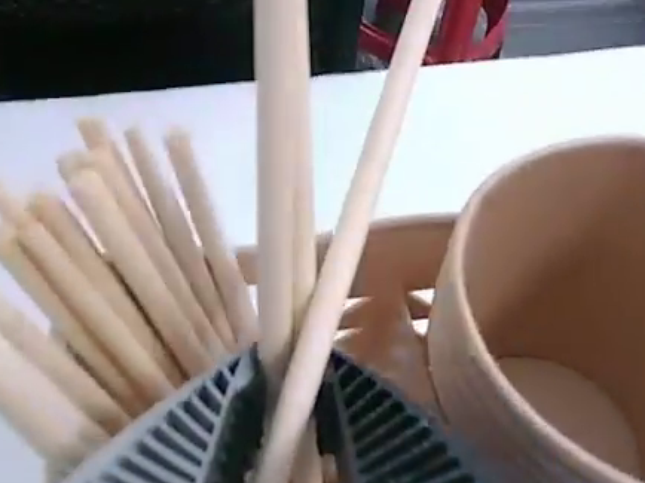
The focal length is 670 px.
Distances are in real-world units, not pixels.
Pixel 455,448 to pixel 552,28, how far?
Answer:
1.967 m
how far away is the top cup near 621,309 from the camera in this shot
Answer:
0.167 m
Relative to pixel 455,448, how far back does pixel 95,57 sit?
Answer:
0.592 m
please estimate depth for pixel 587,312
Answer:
0.173 m
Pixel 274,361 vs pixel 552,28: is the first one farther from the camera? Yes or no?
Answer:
No
